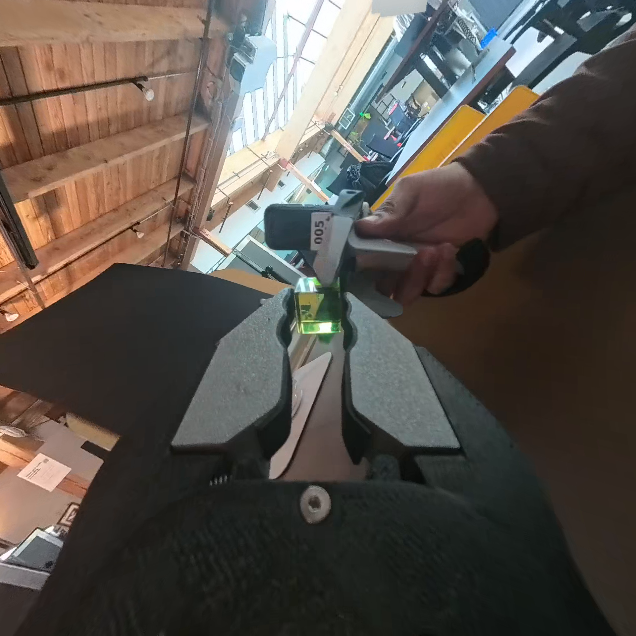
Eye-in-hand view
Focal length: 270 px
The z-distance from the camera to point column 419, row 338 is 11.9 inches.
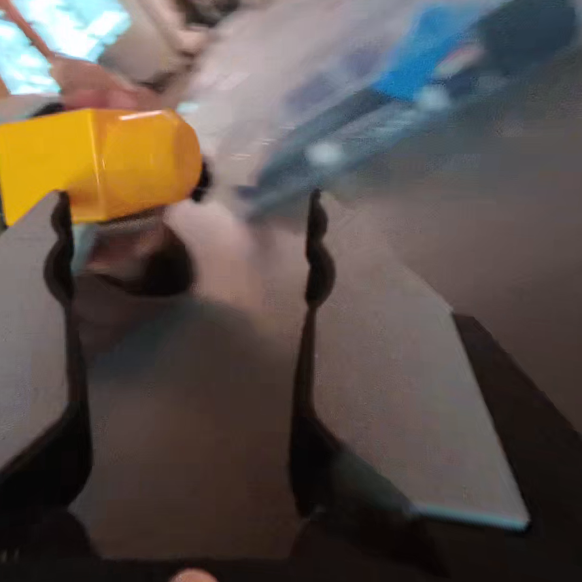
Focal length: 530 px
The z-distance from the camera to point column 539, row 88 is 13.0 inches.
